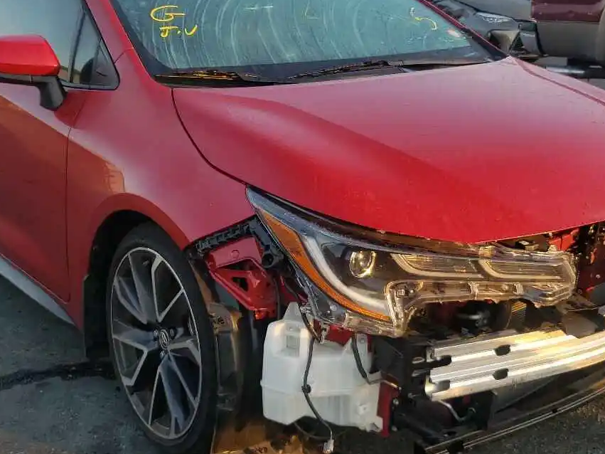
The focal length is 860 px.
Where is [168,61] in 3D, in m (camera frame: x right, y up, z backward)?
(-0.46, 0.57, -2.96)

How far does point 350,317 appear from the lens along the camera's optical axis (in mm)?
2188

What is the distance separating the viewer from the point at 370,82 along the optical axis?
10.0 feet

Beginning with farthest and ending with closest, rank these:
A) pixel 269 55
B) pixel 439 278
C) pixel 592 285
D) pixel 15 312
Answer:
pixel 15 312 → pixel 269 55 → pixel 592 285 → pixel 439 278

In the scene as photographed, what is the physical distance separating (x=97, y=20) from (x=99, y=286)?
3.12 ft

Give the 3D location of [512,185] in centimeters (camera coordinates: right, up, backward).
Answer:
(60, 12, -243)

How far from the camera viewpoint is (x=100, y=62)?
119 inches

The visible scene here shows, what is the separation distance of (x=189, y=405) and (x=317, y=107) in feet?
3.39

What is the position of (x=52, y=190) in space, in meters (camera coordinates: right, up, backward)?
(-0.93, 0.14, -3.21)

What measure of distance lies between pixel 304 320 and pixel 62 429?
4.32ft

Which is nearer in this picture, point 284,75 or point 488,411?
point 488,411

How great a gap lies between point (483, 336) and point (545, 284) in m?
0.24

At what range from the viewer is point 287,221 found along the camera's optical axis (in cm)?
230

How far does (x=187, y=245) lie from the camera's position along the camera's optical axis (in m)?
2.53

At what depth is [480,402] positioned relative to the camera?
2307 mm

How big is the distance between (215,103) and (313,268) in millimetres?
762

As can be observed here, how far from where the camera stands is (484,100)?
296cm

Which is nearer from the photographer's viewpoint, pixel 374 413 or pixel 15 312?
pixel 374 413

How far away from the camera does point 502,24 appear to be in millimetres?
11789

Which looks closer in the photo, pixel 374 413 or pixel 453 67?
pixel 374 413

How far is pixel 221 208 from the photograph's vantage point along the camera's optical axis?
2460mm

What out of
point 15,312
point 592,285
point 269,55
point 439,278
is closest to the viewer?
point 439,278

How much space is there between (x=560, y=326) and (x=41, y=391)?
6.74 ft
